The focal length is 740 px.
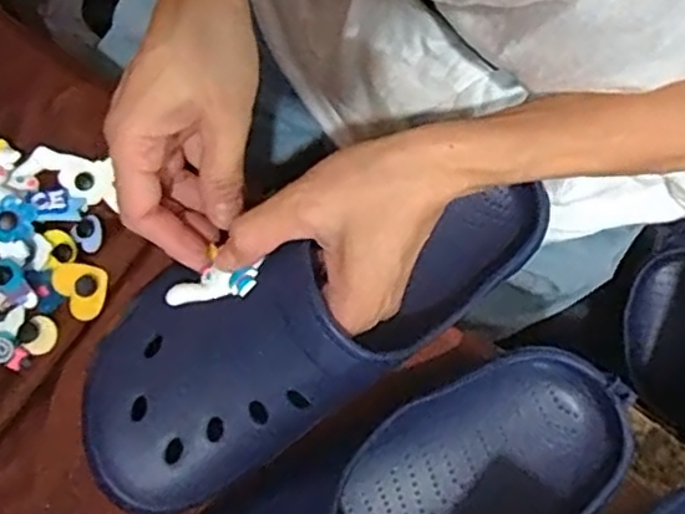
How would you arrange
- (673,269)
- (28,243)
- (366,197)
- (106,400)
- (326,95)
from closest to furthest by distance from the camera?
(366,197) → (106,400) → (28,243) → (326,95) → (673,269)

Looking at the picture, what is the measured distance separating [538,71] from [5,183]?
28.5cm

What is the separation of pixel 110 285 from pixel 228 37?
0.543 feet

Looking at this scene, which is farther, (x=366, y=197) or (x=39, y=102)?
(x=39, y=102)

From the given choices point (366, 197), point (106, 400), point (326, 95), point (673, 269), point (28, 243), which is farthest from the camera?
point (673, 269)

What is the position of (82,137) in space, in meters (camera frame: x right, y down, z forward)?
(-0.150, -0.069, 0.415)

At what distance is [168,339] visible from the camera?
0.35m

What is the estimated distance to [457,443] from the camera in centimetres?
37.9

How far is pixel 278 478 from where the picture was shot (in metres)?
0.36

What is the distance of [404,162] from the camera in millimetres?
315

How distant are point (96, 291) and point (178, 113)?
13.1 centimetres

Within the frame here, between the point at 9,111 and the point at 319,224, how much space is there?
222 mm

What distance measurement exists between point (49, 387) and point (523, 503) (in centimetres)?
25.6

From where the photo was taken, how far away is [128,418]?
0.34 metres

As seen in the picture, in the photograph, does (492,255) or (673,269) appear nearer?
(492,255)

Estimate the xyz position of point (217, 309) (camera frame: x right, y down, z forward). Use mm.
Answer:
(-59, 24, 344)

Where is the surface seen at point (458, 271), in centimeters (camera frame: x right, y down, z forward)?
(6.2, 0.8, 40.3)

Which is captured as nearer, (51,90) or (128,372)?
(128,372)

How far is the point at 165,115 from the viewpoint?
317mm

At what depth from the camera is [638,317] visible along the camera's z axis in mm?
607

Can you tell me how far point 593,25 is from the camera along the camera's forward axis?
25.3cm

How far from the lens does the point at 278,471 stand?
1.180 feet

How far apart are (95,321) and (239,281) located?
0.11 m
